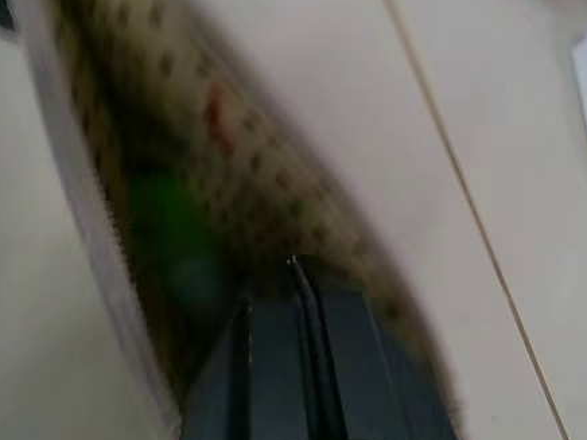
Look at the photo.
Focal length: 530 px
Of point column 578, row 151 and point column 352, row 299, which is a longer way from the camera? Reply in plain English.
Farther: point column 578, row 151

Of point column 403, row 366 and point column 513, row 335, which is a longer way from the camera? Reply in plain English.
Farther: point column 513, row 335

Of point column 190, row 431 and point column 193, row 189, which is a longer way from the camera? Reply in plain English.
Farther: point column 193, row 189

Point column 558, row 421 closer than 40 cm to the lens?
yep

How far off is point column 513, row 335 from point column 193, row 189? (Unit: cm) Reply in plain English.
That's roughly 18.6 cm.

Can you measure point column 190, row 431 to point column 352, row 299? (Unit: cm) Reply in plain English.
roughly 2.8 cm

